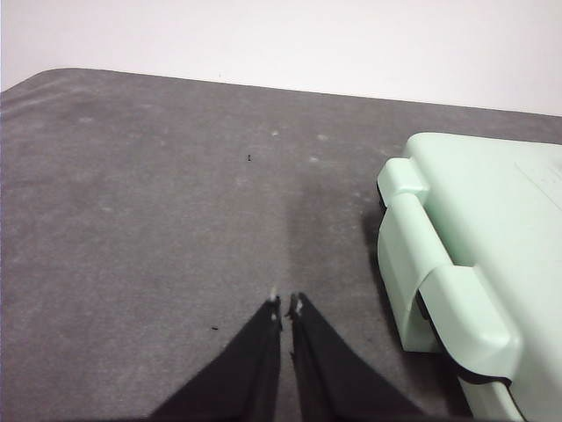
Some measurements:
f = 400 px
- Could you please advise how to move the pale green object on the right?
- Grip it firmly and move slowly.
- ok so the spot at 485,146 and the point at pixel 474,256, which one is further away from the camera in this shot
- the spot at 485,146
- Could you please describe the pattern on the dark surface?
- It has a fine, speckled pattern.
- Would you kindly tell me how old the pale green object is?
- Sorry, I can't tell its age from the photo.
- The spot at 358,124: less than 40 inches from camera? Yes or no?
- yes
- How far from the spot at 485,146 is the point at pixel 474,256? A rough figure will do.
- 6 inches
